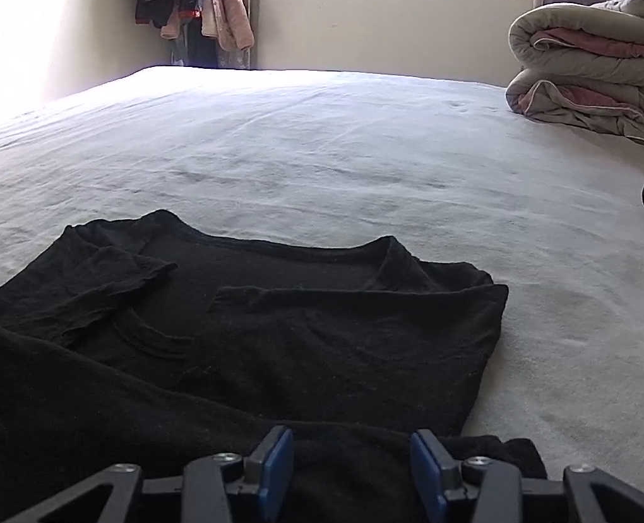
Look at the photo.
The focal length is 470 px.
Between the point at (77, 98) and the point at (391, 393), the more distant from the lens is the point at (77, 98).
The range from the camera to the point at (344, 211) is 40 centimetres.
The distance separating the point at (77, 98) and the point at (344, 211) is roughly 132 centimetres.
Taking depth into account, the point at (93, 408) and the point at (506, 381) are 19 centimetres apart.
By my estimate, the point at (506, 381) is 21 centimetres from the camera.
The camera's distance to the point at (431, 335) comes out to 23 centimetres.
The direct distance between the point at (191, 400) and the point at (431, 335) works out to 12 centimetres.
